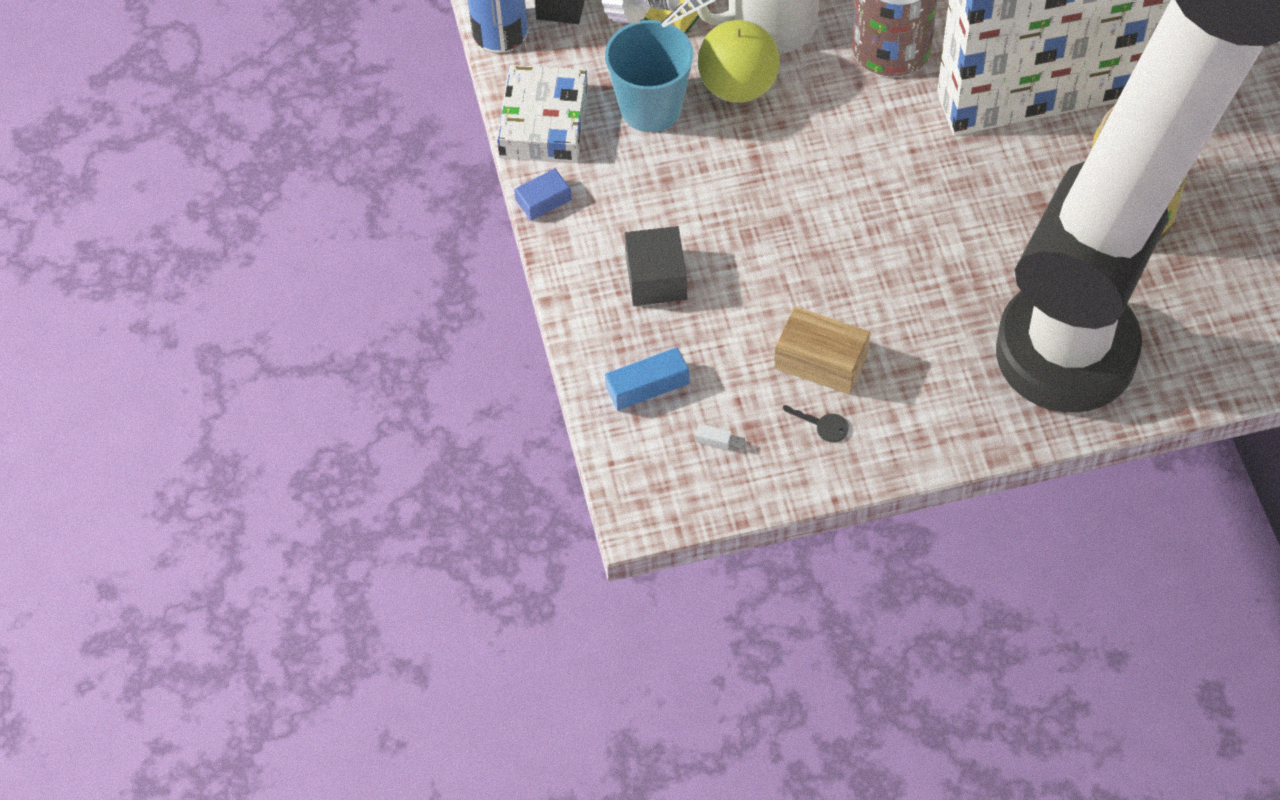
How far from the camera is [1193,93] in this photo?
5.451 ft

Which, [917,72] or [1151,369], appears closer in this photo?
[1151,369]

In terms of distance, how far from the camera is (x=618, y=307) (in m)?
2.08

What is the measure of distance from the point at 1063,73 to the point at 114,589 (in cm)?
135.0

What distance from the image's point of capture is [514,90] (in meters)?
2.18

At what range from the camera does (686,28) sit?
88.05 inches

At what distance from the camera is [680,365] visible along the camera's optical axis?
6.637 ft

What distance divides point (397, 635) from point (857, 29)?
1.01 m

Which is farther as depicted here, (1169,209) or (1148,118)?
(1169,209)

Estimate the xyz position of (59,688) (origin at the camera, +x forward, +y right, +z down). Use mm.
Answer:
(2801, -680, 338)

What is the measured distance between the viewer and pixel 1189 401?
2021mm

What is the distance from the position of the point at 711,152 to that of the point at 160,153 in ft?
4.14

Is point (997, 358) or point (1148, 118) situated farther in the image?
point (997, 358)

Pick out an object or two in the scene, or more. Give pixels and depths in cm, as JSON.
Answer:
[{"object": "cup", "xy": [649, 73], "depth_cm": 219.8}, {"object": "plug", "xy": [718, 437], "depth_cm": 199.9}]

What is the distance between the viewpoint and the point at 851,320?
207.2cm

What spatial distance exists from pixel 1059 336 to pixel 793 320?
0.22 metres

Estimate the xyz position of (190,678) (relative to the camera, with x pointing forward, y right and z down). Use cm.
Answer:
(280.4, -52.7, 32.6)

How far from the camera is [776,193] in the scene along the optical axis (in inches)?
84.45
